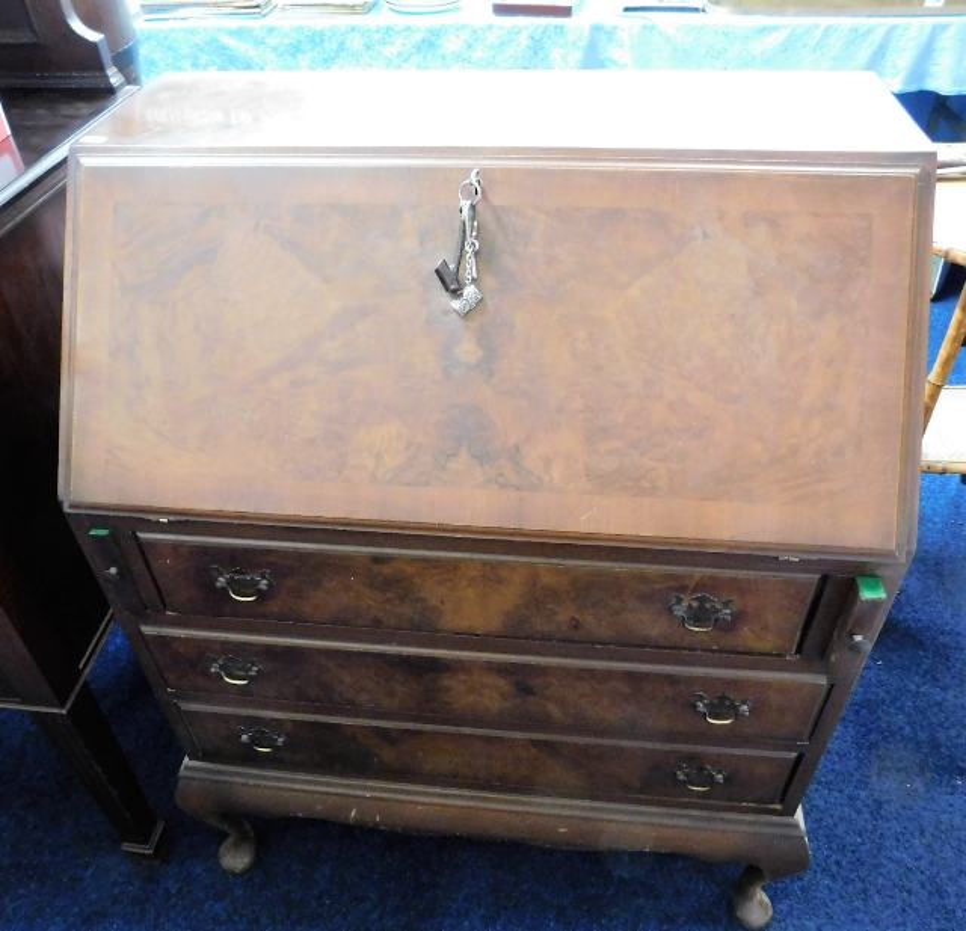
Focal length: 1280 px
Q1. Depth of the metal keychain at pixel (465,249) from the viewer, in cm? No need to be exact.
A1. Around 112 cm

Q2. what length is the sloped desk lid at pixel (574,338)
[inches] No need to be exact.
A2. Around 30 in

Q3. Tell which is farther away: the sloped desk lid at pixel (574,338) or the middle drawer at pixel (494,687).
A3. The middle drawer

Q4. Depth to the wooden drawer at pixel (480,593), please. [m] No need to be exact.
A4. Around 1.20 m

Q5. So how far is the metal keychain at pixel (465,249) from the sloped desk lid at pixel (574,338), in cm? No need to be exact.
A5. Around 12 cm

